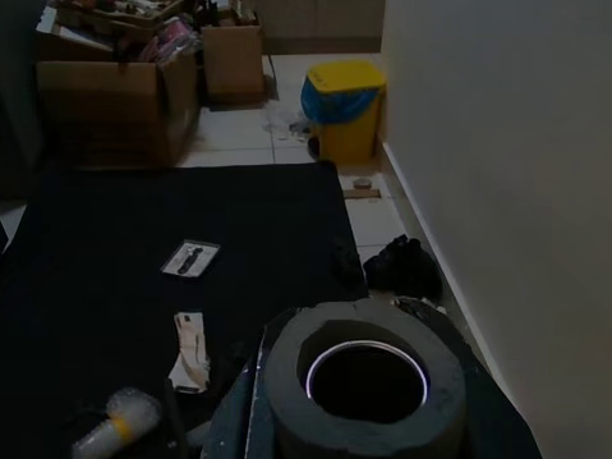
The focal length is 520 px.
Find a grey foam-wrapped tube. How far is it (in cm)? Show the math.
Pixel: (372, 445)
Opposite edges: (275, 420), (464, 420)
Span in pixels = 464 - 275 = 189 px
Actual span ≈ 2.4 cm
Depth = focal length · actual span / span in pixels = 520 · 2.4 / 189 = 6.6 cm
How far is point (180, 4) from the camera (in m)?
1.813
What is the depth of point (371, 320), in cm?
7.6
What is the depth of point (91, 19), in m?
1.601
